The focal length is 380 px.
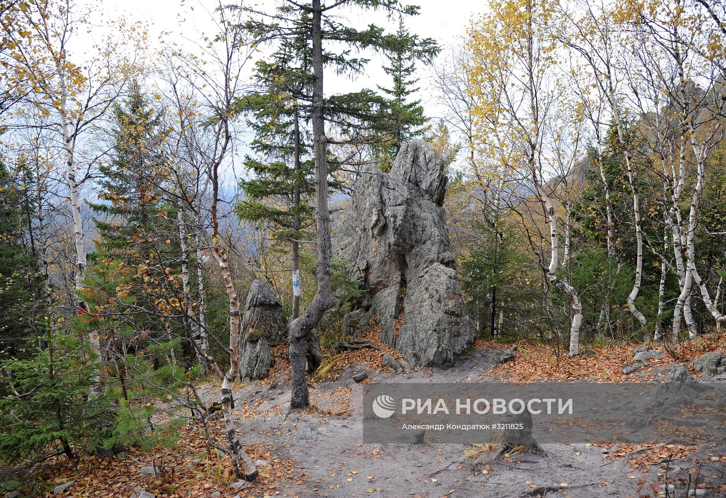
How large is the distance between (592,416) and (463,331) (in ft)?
14.5

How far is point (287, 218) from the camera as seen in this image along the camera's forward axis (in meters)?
11.1

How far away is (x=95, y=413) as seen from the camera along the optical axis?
494 cm

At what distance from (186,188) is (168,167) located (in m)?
0.64

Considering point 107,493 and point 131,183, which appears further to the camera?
point 131,183

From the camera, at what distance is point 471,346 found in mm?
10445

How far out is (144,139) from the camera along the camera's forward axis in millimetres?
5582

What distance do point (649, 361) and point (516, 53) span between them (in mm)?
7161

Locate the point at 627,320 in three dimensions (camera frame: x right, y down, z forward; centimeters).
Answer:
(777, 211, 1109)

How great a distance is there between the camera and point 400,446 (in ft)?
20.8

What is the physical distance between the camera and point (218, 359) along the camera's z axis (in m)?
16.5

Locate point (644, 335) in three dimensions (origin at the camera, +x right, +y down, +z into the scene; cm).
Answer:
(779, 238, 1043)

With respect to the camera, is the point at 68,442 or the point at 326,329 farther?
the point at 326,329

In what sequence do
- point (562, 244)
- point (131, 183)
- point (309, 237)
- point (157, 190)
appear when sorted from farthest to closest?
1. point (562, 244)
2. point (309, 237)
3. point (131, 183)
4. point (157, 190)

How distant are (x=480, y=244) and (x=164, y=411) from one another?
9340mm

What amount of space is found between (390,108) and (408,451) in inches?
290

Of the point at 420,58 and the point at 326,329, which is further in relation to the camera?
the point at 326,329

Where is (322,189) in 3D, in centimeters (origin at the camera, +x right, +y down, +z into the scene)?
(-89, -130, 821)

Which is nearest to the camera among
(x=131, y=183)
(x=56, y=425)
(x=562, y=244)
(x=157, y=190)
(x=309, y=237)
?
(x=56, y=425)

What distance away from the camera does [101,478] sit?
16.4 ft

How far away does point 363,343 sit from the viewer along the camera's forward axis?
11672 mm

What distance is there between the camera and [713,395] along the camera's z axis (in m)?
5.39

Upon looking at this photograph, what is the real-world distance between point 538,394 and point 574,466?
2863mm
